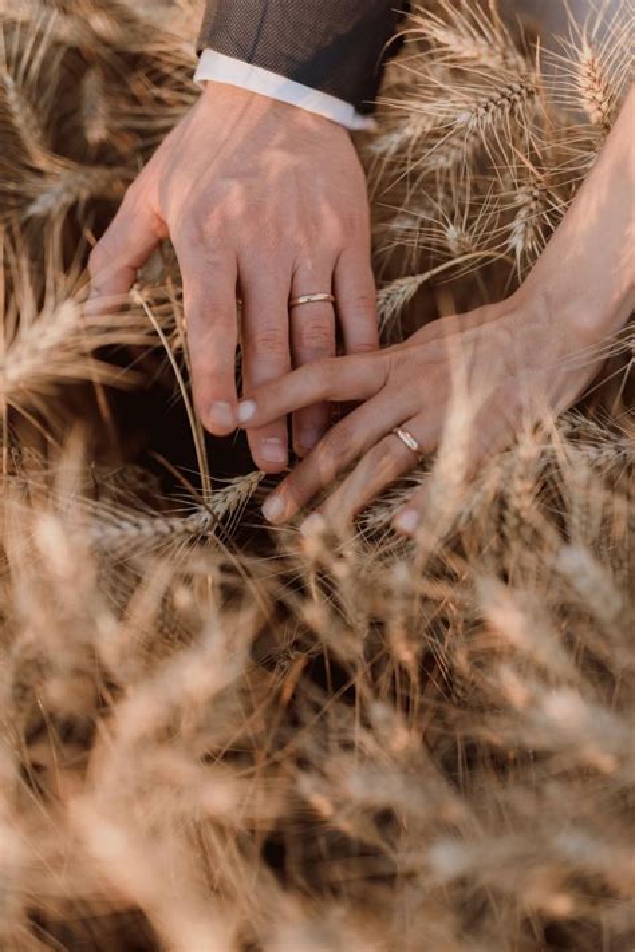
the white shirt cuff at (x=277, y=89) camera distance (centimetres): 59.6
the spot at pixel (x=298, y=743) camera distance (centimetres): 50.0
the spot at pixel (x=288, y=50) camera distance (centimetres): 59.0
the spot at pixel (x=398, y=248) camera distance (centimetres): 65.8
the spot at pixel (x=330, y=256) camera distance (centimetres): 59.4
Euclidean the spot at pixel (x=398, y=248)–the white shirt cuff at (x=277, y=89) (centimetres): 10.8
